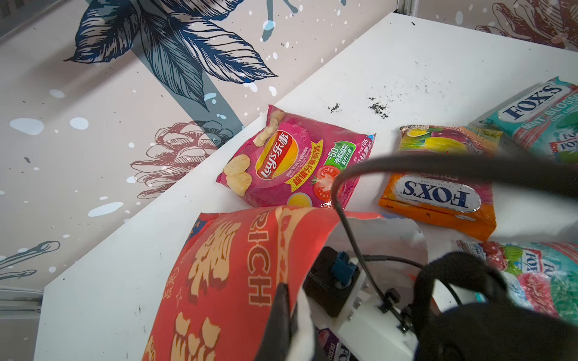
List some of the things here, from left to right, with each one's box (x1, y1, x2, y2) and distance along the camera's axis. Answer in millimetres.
- pink chip bag: [233, 105, 375, 207], 354 mm
- orange candy bag: [379, 125, 502, 242], 265 mm

